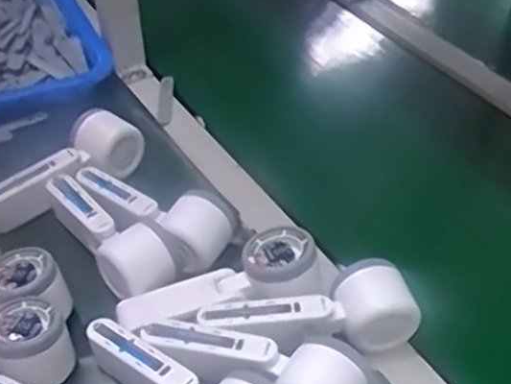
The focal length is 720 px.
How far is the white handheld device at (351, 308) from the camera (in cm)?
56.4
